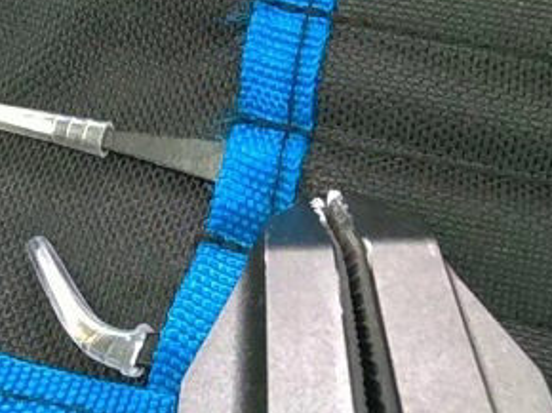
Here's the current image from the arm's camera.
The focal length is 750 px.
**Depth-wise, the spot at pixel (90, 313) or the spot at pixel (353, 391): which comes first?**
the spot at pixel (353, 391)

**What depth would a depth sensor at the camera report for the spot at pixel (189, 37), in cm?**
11.4cm

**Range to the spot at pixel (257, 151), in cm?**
11.0cm

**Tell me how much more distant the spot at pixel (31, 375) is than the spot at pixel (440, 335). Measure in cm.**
3.2cm

